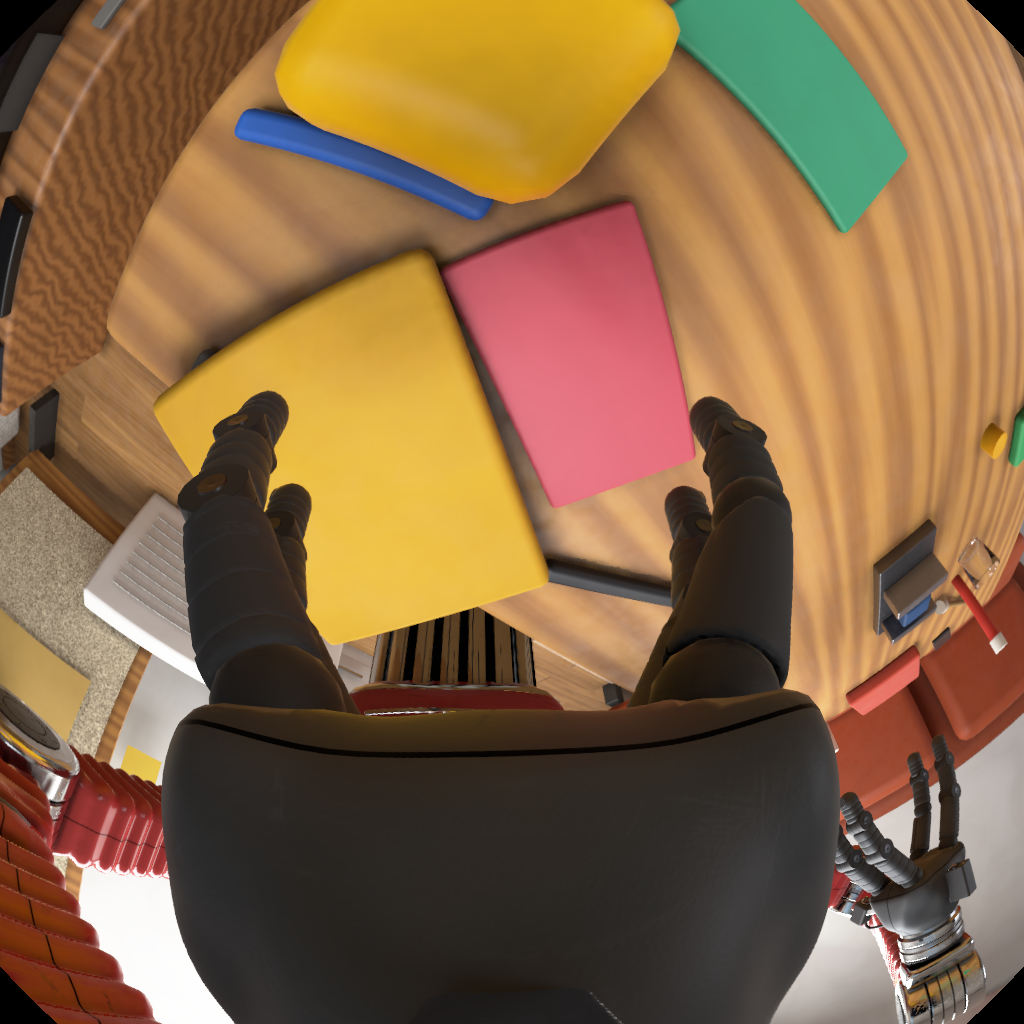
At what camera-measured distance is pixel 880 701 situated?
2.248 feet

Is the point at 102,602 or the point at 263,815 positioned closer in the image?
the point at 263,815

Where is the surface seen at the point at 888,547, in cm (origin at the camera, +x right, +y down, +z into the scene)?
(43.1, 4.1, 33.2)

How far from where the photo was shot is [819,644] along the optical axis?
0.451 m

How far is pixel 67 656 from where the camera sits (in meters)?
0.675

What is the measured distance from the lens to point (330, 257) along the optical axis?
0.537ft

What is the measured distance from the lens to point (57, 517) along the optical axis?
0.818 meters

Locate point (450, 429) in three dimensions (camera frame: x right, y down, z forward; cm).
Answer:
(-3.1, -4.1, 20.2)

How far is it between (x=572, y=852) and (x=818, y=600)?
19.75 inches

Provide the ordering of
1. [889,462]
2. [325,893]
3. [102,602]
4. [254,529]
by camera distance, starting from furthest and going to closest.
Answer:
[102,602], [889,462], [254,529], [325,893]

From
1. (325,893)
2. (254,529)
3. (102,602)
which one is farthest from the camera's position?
(102,602)

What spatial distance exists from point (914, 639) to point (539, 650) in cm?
148.1

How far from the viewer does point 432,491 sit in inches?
8.69

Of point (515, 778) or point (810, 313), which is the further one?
point (810, 313)

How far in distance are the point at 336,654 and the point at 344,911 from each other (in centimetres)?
164.3

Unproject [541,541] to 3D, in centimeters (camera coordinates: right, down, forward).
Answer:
(2.1, 2.1, 28.9)

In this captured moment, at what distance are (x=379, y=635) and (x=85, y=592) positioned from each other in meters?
1.094

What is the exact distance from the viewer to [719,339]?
20.0cm

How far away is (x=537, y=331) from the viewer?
190 millimetres

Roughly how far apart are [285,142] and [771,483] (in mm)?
229

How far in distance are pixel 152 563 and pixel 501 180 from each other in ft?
4.948

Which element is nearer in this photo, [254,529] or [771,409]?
[254,529]

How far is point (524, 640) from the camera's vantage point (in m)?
0.588
